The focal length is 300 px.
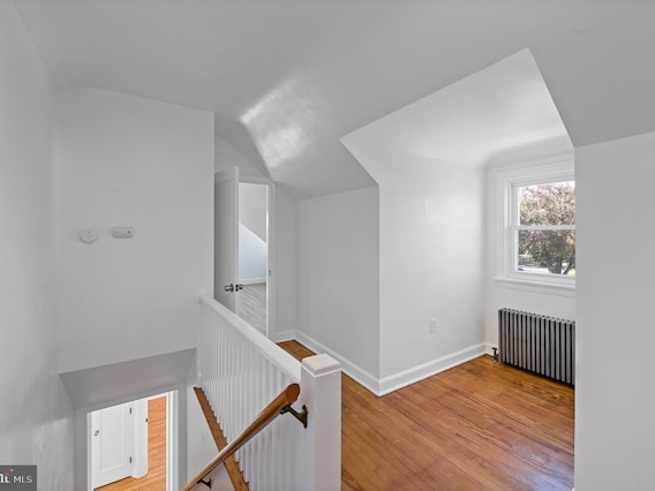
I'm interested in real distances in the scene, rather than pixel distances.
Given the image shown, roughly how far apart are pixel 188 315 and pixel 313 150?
6.22 ft

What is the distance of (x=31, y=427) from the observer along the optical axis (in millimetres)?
1587

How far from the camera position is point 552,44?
1219mm

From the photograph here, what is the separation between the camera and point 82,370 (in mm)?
2284

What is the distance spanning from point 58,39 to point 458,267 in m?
3.68

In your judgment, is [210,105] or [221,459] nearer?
[221,459]

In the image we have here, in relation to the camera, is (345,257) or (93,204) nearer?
(93,204)

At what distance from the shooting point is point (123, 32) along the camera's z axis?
64.8 inches

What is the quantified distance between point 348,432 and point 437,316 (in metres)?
1.51

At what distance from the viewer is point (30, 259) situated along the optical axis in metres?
1.59

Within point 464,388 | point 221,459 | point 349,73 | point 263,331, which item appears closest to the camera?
point 221,459

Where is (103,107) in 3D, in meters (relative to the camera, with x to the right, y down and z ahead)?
(-1.73, -1.06, 2.28)

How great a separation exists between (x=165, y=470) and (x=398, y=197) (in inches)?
212

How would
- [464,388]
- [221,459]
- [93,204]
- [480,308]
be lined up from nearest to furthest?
[221,459]
[93,204]
[464,388]
[480,308]

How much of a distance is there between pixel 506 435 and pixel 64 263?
3.49 meters

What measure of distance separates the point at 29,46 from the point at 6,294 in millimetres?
1297

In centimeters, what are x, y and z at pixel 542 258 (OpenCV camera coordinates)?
(235, 15, 327)

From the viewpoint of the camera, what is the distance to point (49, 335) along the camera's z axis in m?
1.96

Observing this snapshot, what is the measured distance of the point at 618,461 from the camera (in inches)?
54.9

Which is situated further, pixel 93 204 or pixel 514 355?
pixel 514 355

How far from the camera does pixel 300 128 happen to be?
8.61 feet

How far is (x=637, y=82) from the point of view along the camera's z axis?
1.14 m

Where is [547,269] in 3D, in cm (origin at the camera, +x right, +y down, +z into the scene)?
(238, 26, 323)
